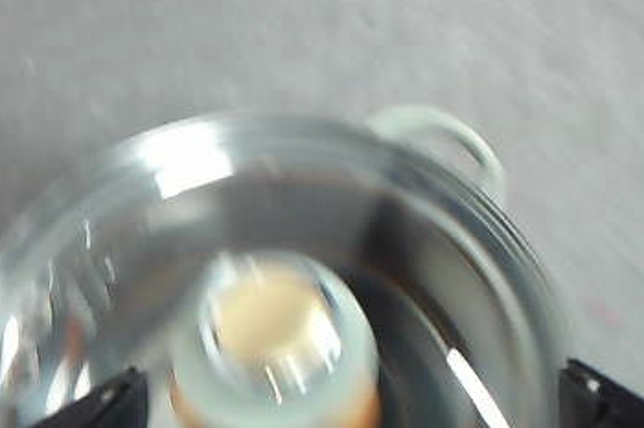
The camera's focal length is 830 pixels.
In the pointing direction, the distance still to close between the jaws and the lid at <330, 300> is 148 mm.
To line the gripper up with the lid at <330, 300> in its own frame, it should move 8 mm to the left and 55 mm down.
